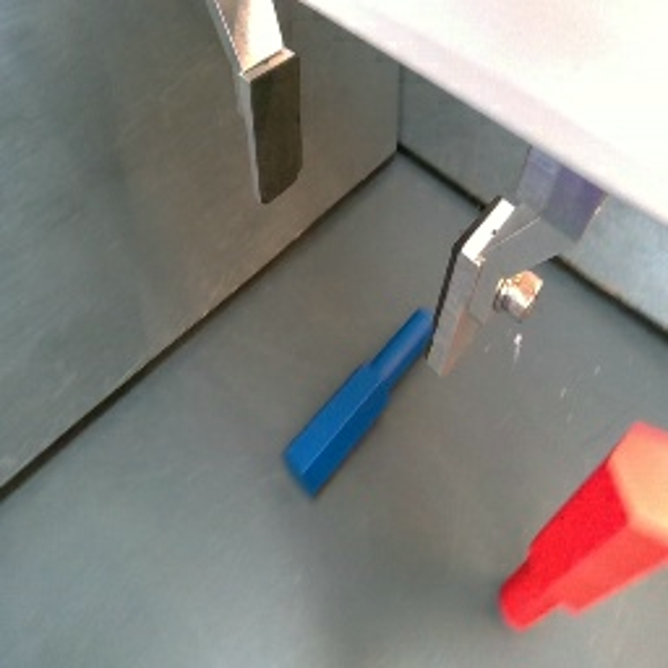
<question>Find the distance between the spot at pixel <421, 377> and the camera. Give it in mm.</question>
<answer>230</answer>
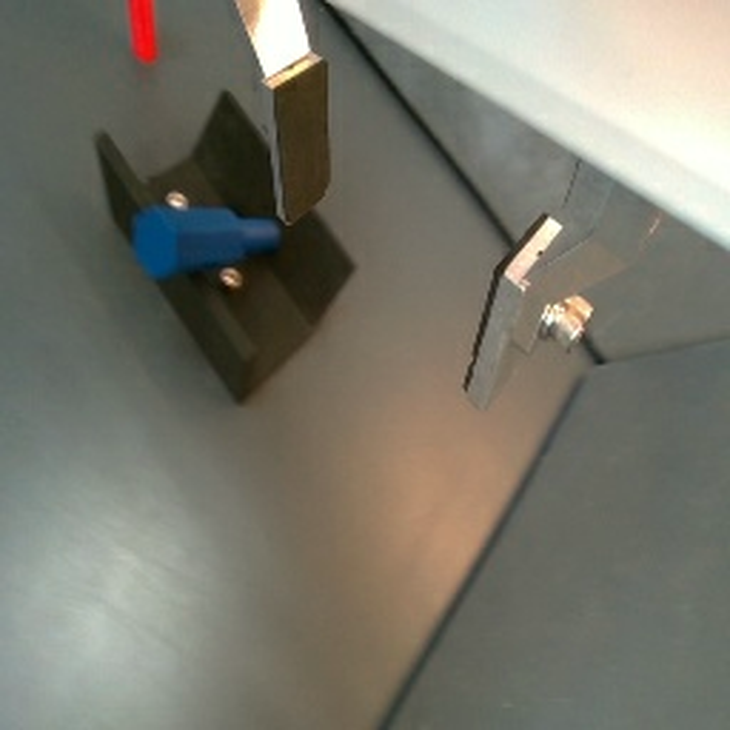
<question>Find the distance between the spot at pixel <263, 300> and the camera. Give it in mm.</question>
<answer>274</answer>
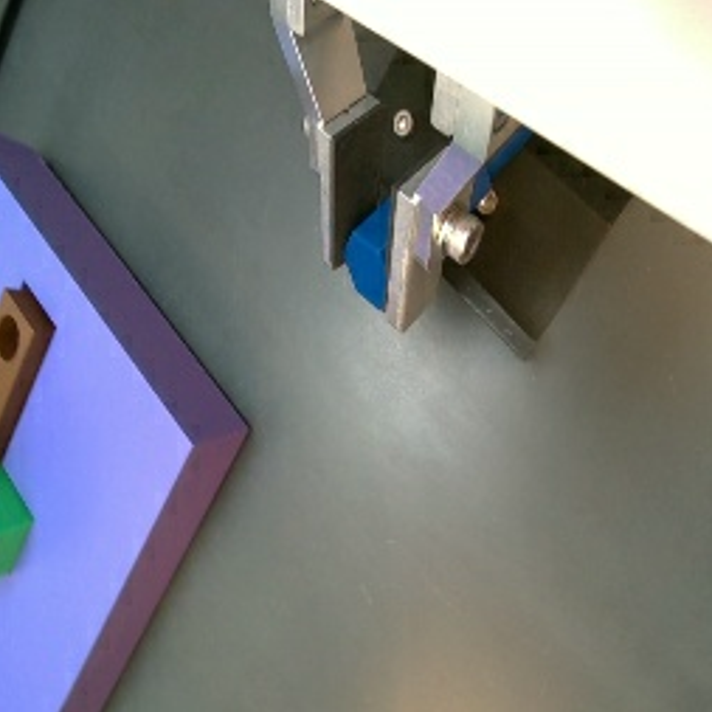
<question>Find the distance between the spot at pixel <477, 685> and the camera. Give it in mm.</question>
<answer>216</answer>
